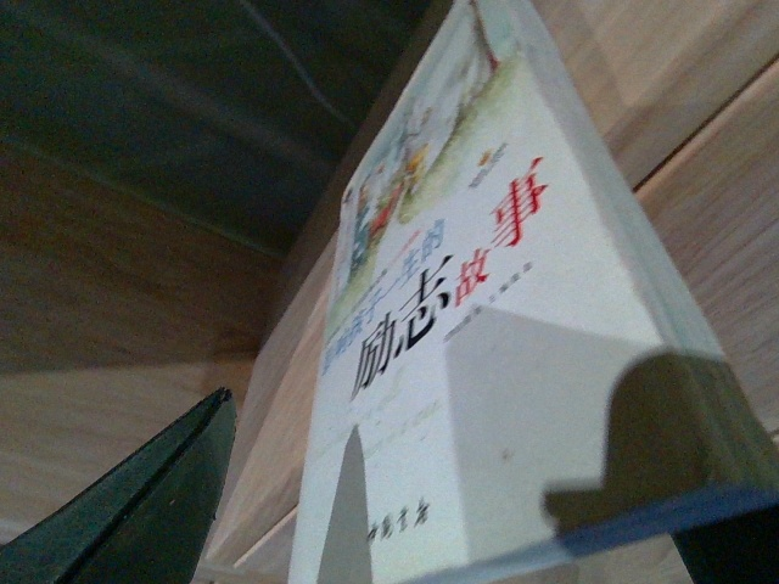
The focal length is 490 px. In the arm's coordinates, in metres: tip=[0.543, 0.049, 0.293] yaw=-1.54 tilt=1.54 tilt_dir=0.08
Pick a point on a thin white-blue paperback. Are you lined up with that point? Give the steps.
Thin white-blue paperback: pixel (487, 280)
Going straight down, the gripper lands at: (446, 413)
Error right in the picture ~ 0.023 m
Error up in the picture ~ 0.019 m
Picture right, in the arm's axes = (cos(yaw), sin(yaw)) = (cos(-1.54), sin(-1.54)) = (0.031, -1.000)
Picture up, in the arm's axes = (-sin(yaw), cos(yaw)) = (1.000, 0.031)
Move = error right * picture right + error up * picture up = 0.023 * (0.031, -1.000) + 0.019 * (1.000, 0.031) = (0.020, -0.022) m
New position = tip + move = (0.543, 0.049) + (0.020, -0.022) = (0.563, 0.027) m
Distance to move = sqrt(0.020**2 + (-0.022)**2) = 0.030 m
Lined up (within 0.02 m)? 0.030 >= 0.02, so no
